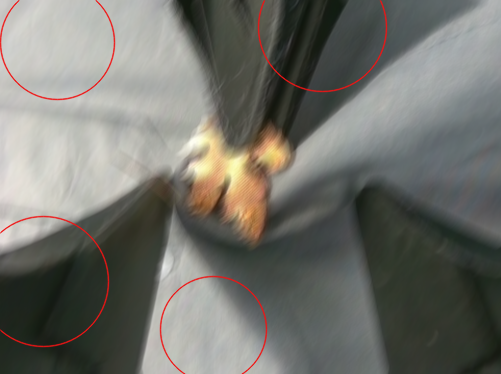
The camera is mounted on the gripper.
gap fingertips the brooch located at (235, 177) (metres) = 0.018
